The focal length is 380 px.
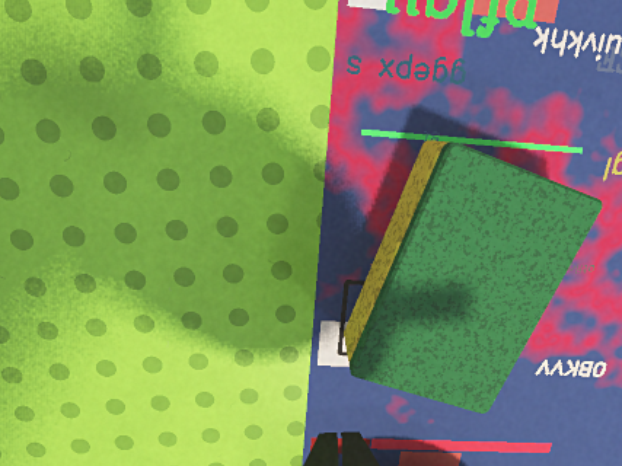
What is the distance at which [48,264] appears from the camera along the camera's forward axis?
151 millimetres

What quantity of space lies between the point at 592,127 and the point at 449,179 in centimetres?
7.1

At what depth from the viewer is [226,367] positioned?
0.16m

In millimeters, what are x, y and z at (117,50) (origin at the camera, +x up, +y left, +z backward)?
(61, 64, -131)

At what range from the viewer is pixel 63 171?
5.57 inches

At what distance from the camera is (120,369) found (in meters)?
0.16

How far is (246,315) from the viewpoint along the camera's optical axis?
6.18 inches

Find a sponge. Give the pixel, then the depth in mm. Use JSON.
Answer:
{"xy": [463, 275], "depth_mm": 122}

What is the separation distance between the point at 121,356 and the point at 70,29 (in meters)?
0.12

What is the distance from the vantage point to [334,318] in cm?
15.7

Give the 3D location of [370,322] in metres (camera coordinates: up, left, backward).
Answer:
(-0.031, -0.021, -0.128)

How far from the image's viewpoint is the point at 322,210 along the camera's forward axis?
0.14m

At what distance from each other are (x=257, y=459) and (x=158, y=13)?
0.18 m

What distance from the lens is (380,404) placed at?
168mm
